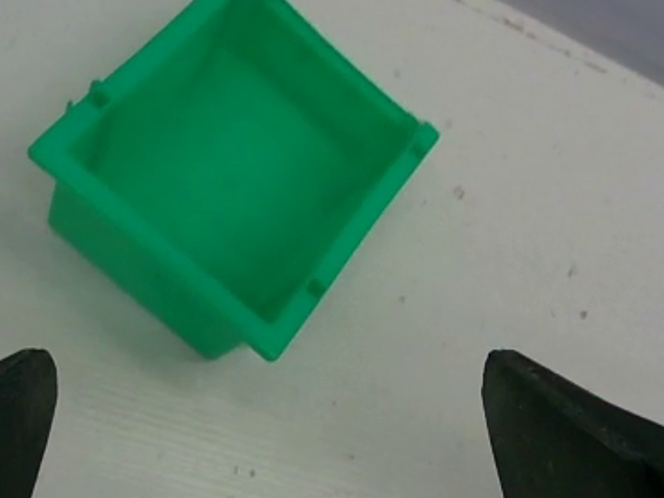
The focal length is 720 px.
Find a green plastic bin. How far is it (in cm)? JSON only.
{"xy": [225, 169], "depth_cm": 37.8}
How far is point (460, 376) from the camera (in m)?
0.398
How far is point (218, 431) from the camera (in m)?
0.336
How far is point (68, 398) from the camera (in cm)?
31.5
